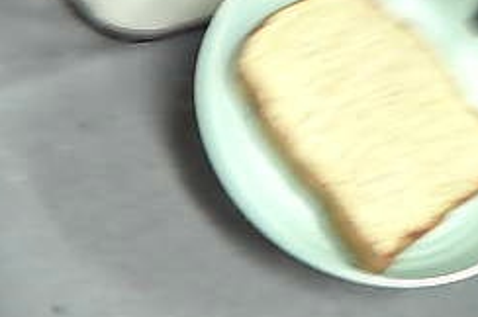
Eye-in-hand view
the bread width = 15.8 centimeters.
sensor-to-bread distance = 51.1 centimeters.
